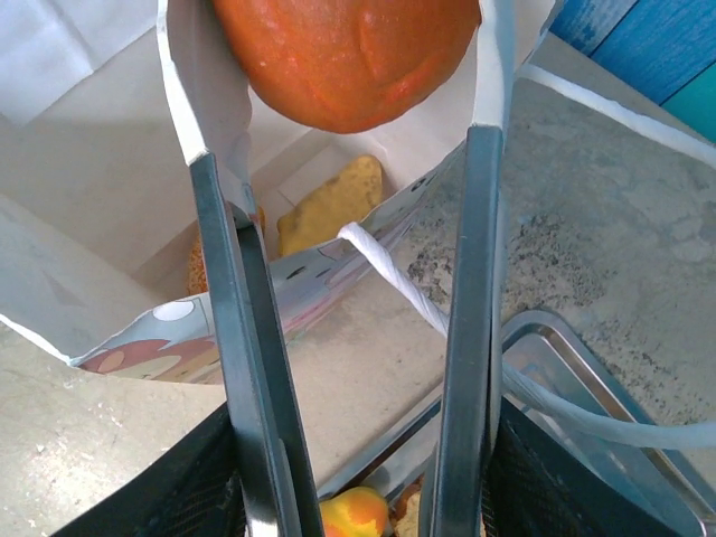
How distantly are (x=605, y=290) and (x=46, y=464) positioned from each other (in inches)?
19.33

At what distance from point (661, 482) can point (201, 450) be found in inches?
17.33

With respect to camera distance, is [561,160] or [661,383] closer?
[661,383]

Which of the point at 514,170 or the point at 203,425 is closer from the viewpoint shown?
the point at 203,425

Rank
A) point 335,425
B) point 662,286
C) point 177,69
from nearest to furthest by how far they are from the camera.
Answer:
point 177,69
point 335,425
point 662,286

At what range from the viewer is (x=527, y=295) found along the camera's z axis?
0.40m

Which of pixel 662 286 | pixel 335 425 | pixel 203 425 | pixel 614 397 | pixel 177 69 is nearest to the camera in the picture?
pixel 203 425

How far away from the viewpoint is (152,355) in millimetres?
129

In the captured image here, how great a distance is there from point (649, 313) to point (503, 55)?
15.80 inches

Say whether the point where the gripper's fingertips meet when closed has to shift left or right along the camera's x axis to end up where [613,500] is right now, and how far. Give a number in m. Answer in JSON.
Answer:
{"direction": "right", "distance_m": 0.031}

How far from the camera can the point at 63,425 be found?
33.4 centimetres

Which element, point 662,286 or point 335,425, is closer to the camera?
point 335,425

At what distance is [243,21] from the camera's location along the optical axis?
0.387ft

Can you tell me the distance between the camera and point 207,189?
0.307 feet

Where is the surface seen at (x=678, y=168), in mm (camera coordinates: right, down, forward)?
(334, -102, 452)

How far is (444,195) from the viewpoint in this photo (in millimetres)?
416

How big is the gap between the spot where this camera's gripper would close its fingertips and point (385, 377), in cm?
28.0

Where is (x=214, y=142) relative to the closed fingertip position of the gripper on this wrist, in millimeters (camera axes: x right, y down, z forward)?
(-35, -61, 6)

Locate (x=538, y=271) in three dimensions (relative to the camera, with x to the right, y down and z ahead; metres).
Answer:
(0.168, 0.005, 0.406)

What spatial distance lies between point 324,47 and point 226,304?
7.7 cm

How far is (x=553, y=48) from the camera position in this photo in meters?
0.47

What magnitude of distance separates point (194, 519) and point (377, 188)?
32.4cm

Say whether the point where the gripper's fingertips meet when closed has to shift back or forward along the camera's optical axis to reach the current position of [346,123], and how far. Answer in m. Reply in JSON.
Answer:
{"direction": "forward", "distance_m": 0.044}

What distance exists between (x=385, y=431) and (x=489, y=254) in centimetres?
30.5

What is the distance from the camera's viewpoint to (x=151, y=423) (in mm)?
341

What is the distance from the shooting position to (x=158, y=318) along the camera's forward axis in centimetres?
11.4

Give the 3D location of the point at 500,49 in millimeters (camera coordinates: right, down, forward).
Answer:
(32, -49, 99)
